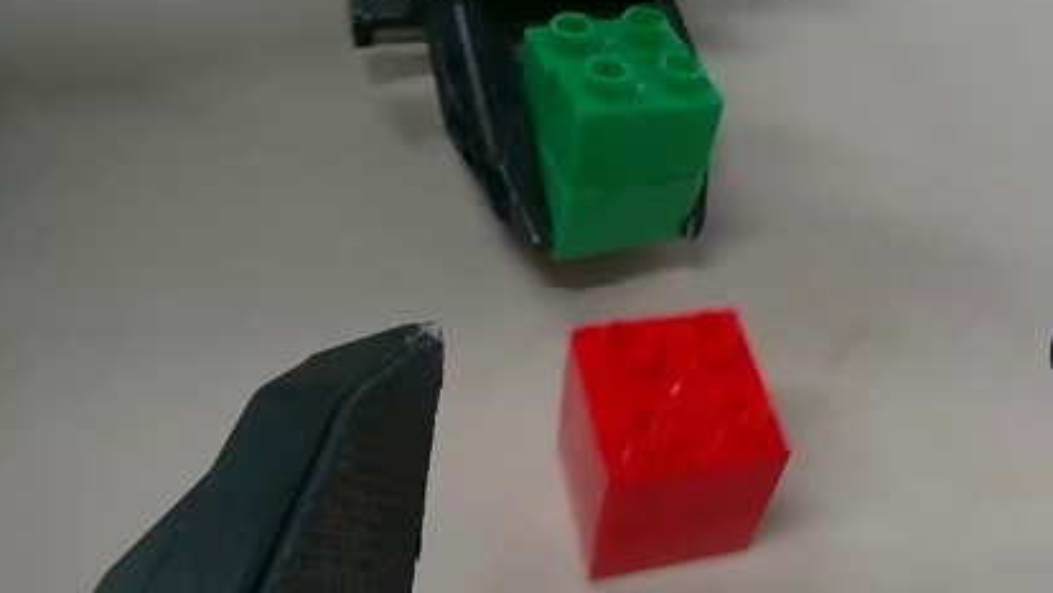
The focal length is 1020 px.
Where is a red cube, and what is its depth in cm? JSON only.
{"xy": [675, 451], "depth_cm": 15.7}
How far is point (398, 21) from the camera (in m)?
0.249
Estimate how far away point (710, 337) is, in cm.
17.2
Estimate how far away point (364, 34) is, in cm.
24.8
